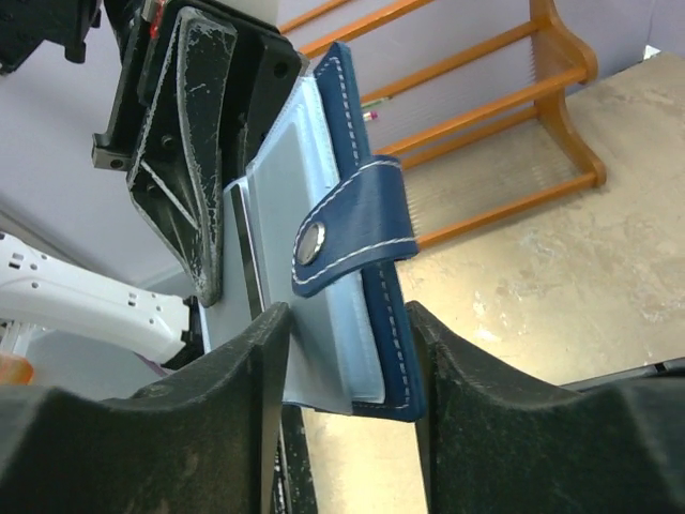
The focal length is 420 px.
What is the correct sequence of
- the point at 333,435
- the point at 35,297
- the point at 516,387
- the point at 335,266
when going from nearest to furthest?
the point at 516,387 → the point at 335,266 → the point at 35,297 → the point at 333,435

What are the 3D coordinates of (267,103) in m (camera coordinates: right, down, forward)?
(-0.038, -0.074, 0.195)

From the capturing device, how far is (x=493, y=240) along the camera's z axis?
1.875 feet

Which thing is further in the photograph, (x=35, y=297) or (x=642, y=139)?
(x=642, y=139)

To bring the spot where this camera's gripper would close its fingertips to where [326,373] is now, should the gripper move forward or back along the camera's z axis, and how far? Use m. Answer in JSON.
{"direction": "back", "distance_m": 0.028}

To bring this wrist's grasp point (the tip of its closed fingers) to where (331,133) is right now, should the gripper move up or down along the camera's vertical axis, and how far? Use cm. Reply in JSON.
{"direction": "up", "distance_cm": 5.2}

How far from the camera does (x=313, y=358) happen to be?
129 millimetres

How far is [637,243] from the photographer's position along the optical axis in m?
0.496

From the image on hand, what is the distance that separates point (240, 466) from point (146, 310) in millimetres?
411

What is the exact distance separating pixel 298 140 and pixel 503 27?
1.922ft

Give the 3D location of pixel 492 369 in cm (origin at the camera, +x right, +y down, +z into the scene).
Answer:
(2.9, 2.2, 8.4)

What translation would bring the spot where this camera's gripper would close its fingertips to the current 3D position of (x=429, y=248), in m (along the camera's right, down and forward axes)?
(0.116, -0.035, 0.452)

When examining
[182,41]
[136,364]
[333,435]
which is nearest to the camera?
[182,41]

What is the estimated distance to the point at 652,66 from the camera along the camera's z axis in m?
0.643

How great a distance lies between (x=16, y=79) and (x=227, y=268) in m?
0.545

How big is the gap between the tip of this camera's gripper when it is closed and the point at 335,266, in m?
0.046

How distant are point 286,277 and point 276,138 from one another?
0.153 ft

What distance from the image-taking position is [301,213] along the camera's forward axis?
0.128 meters

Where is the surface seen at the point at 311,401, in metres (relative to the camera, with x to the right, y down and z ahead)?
(-0.012, 0.044, 0.132)

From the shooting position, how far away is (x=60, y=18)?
0.205m

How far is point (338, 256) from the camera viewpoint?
0.347 feet

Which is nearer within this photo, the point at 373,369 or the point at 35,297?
the point at 373,369

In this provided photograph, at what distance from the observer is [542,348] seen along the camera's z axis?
469 millimetres

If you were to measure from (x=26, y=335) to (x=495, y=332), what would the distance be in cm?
90.2

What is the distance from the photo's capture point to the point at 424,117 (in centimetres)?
61.0

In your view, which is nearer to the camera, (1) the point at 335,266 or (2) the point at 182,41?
(1) the point at 335,266

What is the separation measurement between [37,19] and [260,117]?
0.123 metres
